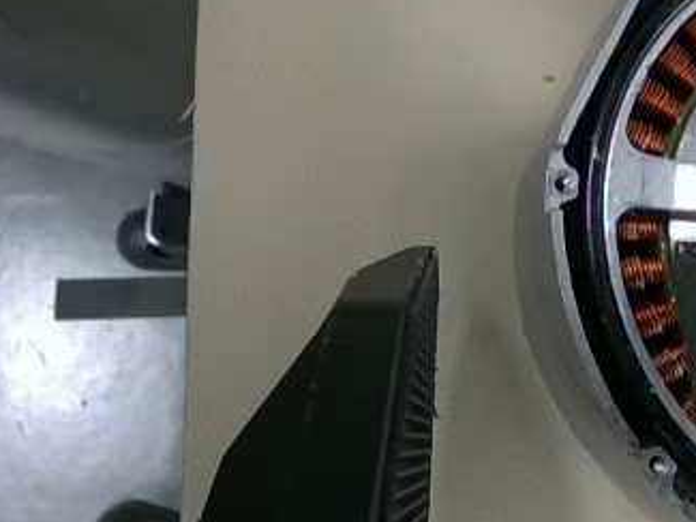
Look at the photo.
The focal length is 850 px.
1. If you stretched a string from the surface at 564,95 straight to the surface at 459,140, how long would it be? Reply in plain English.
Straight-line distance, the surface at 564,95 to the surface at 459,140: 0.7 in.
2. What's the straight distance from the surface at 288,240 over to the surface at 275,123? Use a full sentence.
The distance separating the surface at 288,240 and the surface at 275,123 is roughly 0.7 in.
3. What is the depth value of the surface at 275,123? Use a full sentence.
The camera depth at the surface at 275,123 is 5.0 in.
